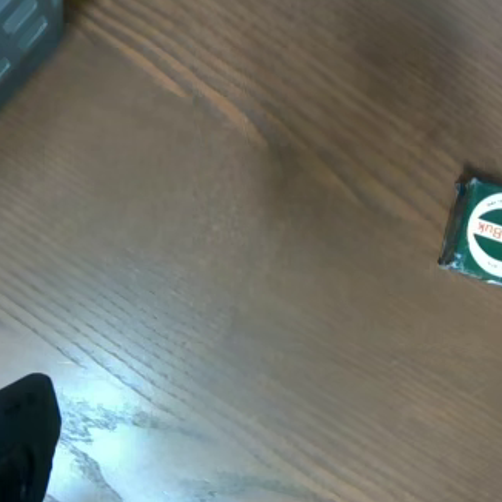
1. Estimate the straight-line distance from the gripper tips to the green packet near (x=498, y=228). Answer in a sentence.
The gap between the jaw tips and the green packet near (x=498, y=228) is about 273 millimeters.
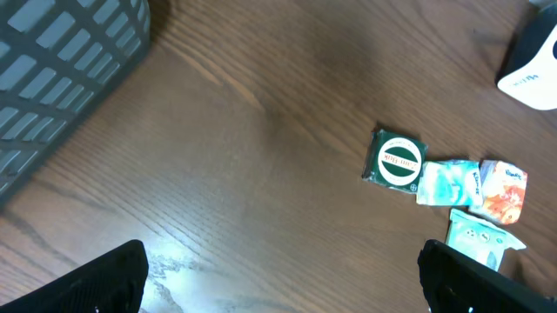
2. Estimate the straight-line distance from the gripper tips to the green box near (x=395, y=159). Answer in a sentence.
The gap between the jaw tips and the green box is about 272 millimeters.
